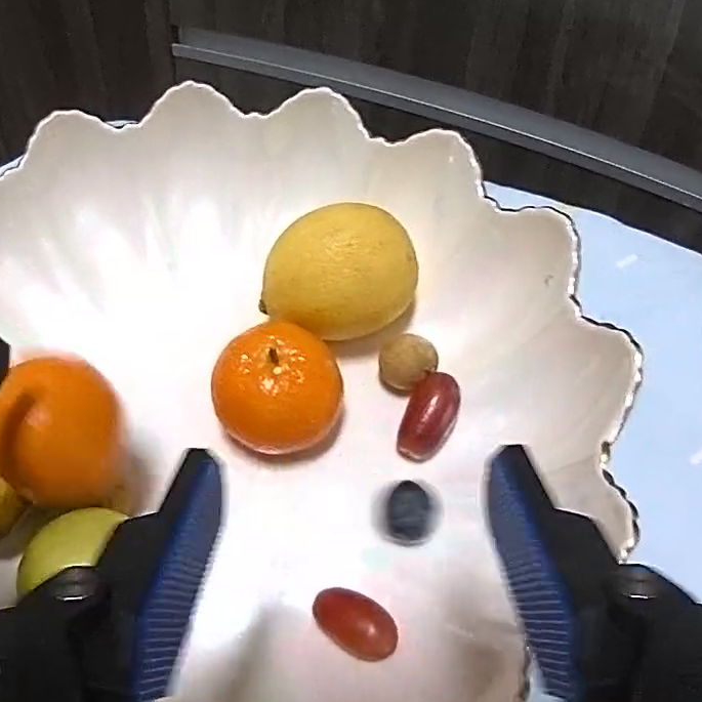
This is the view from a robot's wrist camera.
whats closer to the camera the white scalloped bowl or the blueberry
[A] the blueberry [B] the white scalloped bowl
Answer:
[A]
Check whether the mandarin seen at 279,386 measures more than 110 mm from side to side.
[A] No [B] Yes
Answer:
[A]
